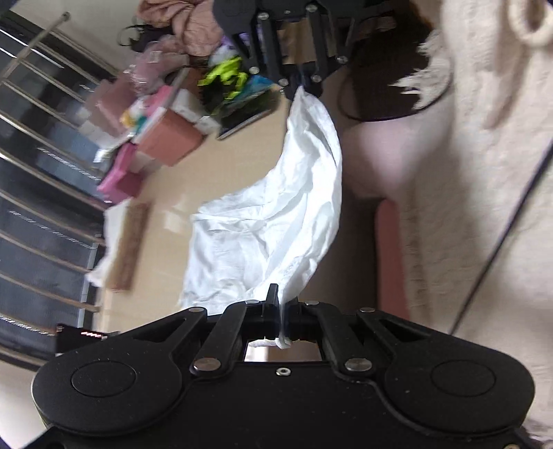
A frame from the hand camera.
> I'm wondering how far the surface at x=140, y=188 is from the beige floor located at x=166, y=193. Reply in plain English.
Straight line: 28.5 cm.
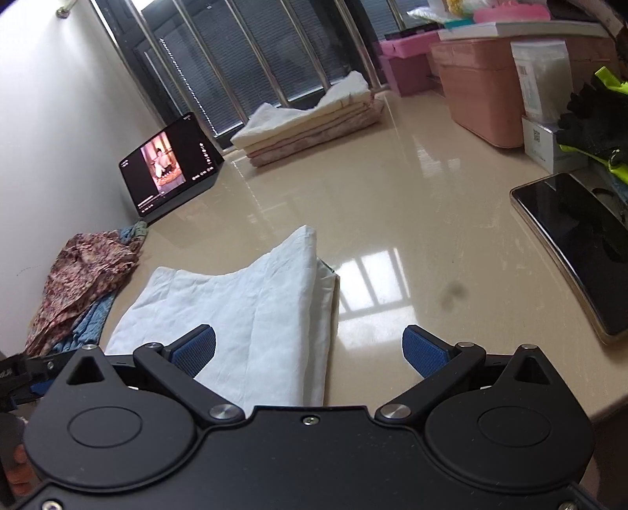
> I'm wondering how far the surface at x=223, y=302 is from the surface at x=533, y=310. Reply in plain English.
Straight line: 24.6 cm.
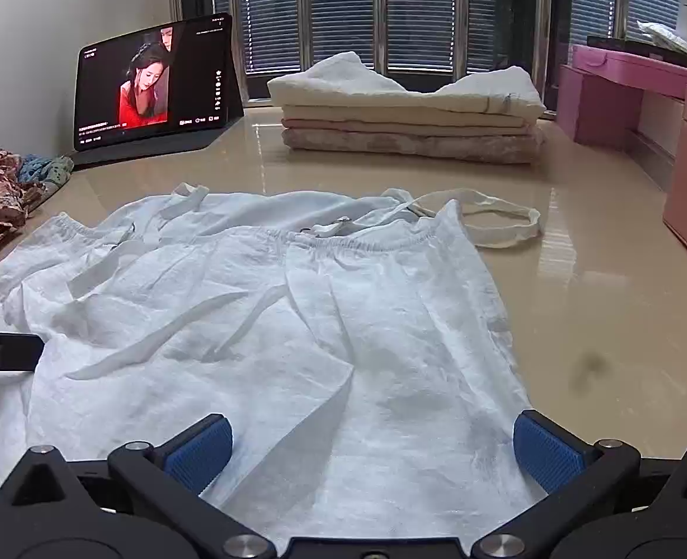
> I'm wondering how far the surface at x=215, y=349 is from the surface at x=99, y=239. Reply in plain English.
Straight line: 17.1 cm.
